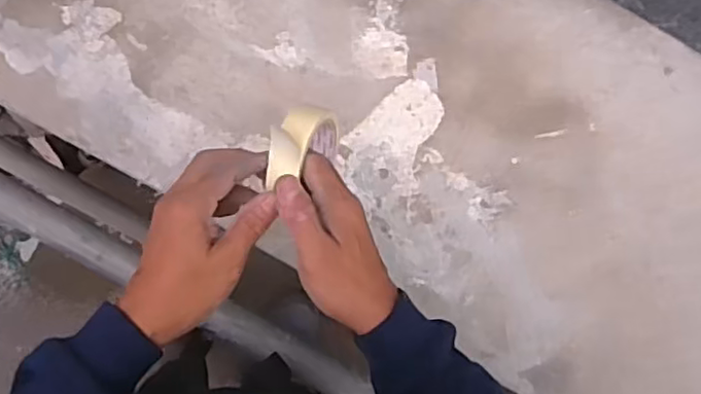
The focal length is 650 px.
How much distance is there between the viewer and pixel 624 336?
73.8 centimetres

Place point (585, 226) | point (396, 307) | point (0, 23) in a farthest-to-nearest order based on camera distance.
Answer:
point (585, 226) > point (0, 23) > point (396, 307)

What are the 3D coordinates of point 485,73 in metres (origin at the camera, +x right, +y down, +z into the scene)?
(0.148, -0.137, 0.728)

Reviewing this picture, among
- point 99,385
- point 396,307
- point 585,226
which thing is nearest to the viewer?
point 99,385

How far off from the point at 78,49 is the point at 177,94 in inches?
4.43

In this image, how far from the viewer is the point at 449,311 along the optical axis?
27.84 inches

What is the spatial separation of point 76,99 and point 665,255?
2.176ft

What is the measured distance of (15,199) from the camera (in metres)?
0.738

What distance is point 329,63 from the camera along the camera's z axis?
698mm

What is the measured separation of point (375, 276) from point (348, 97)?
0.967 ft

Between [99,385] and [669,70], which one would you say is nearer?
[99,385]

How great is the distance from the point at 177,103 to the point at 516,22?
0.385 metres

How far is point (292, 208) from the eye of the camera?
423 millimetres

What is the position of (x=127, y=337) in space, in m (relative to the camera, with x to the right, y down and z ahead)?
(-0.148, 0.093, 0.428)

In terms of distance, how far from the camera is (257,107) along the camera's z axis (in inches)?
26.95

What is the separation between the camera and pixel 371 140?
704mm

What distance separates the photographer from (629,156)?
29.27 inches

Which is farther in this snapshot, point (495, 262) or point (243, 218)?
point (495, 262)

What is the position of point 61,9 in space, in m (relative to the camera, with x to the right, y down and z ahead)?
(-0.303, -0.196, 0.661)

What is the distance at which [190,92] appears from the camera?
676 millimetres

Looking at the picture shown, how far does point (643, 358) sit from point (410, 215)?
30.3cm

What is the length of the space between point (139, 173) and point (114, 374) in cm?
29.5
